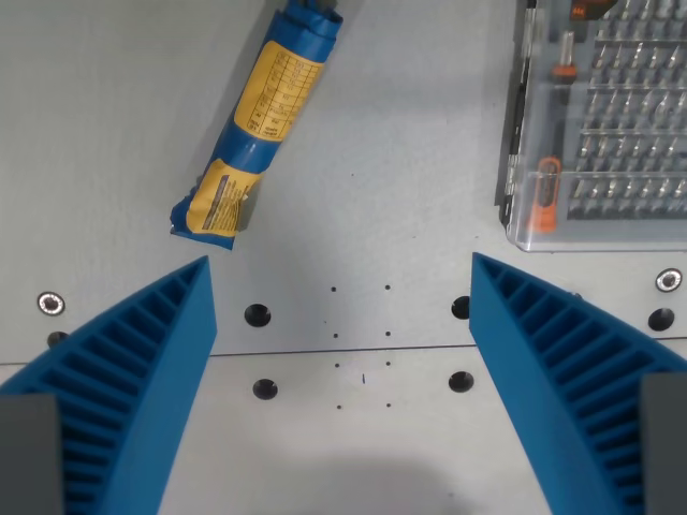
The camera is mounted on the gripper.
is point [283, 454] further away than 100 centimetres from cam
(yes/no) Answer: no
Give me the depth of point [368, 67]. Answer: 37.3 centimetres
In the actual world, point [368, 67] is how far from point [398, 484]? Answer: 32.2 centimetres
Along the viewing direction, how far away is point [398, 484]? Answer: 51.5 centimetres
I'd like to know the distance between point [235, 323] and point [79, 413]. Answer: 34.6 centimetres
